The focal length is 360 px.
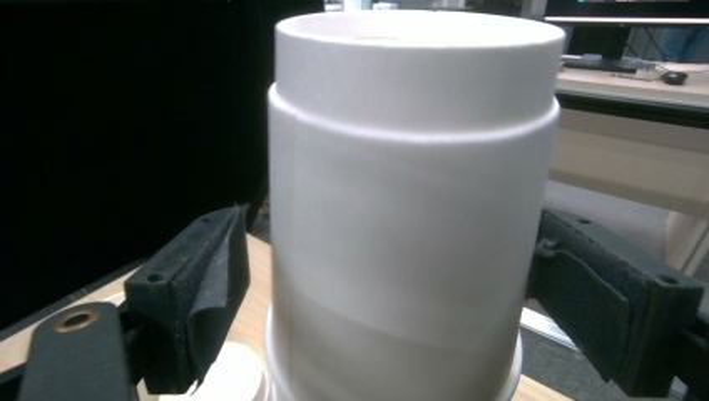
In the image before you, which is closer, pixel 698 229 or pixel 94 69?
pixel 94 69

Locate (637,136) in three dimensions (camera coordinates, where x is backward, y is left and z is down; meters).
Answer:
(-1.265, -0.997, -0.225)

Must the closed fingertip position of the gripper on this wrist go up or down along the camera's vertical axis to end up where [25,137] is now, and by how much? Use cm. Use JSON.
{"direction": "up", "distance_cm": 11.8}

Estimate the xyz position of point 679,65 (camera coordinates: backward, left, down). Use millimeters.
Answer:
(-1498, -1351, -557)

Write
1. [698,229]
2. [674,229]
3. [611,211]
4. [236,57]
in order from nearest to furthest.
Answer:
[236,57]
[698,229]
[674,229]
[611,211]

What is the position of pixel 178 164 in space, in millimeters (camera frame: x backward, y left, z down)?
(-881, 427, -87)

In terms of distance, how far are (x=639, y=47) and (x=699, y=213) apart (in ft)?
3.004

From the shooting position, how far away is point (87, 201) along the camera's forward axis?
74.6 centimetres

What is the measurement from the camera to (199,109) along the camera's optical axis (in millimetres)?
883

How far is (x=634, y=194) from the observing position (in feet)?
4.431

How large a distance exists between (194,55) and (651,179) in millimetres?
1533

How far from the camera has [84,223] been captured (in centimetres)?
75.0

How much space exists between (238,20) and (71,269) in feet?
2.216

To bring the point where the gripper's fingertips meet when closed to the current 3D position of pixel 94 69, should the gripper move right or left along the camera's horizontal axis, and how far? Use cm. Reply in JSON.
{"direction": "left", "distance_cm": 51.1}

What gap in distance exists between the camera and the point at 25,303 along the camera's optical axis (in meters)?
0.692

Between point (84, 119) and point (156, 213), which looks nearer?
point (84, 119)

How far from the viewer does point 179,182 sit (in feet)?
2.940

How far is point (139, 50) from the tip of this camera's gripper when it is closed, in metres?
0.844

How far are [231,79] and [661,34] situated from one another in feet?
6.420

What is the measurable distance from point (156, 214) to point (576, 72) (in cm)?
154.6

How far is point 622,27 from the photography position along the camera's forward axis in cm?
147.1

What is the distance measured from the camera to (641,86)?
1220 mm

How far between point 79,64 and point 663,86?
5.462ft

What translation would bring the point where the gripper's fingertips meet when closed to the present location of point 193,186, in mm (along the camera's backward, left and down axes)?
(-816, 419, -42)

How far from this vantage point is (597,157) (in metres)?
1.366

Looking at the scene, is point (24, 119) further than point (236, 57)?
No

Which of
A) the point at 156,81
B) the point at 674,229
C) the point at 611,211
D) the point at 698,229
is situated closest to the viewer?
the point at 156,81
